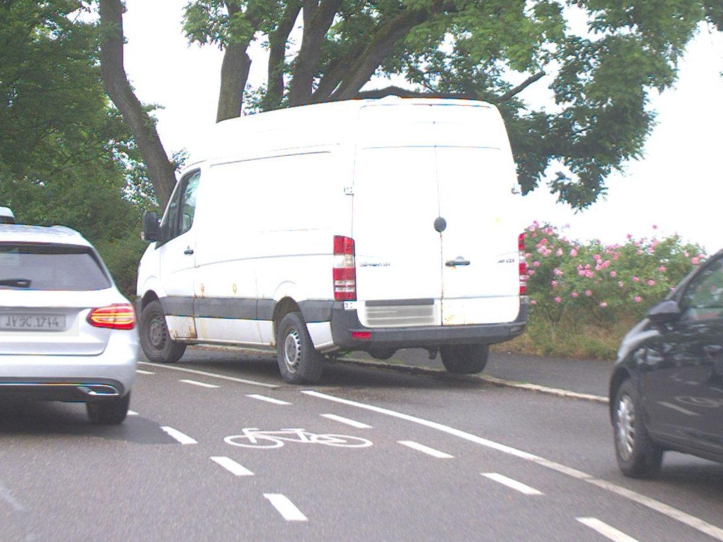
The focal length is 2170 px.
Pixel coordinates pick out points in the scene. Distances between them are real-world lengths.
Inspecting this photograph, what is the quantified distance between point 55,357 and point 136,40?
19441 mm

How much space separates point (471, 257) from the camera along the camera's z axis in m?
19.6

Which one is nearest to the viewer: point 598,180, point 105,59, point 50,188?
point 598,180

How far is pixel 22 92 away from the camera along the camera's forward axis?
37.8m

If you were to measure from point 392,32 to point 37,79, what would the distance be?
772 centimetres

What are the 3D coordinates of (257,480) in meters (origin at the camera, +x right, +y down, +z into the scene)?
(-0.59, 1.17, 12.23)

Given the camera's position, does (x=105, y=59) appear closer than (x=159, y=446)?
No

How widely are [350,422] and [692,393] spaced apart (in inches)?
168

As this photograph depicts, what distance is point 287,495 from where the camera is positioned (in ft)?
38.4

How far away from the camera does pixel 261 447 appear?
1438 centimetres

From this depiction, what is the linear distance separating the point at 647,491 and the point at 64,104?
2709 cm

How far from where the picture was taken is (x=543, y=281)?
2007cm

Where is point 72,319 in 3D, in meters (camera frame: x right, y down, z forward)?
(-1.93, 0.32, 14.40)

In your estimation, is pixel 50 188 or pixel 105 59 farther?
pixel 105 59

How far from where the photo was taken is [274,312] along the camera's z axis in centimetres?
2104

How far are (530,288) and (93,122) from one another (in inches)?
845

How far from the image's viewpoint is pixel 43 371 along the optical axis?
46.8 feet

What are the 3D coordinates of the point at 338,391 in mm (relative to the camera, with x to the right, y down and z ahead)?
(-202, 1049, 19008)

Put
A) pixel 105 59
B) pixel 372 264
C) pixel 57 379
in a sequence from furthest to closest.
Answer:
pixel 105 59, pixel 372 264, pixel 57 379

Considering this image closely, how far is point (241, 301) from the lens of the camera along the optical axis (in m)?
21.8

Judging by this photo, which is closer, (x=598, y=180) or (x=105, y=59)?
(x=598, y=180)

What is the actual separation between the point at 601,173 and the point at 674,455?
20359 millimetres

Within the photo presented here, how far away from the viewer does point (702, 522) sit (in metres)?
10.9
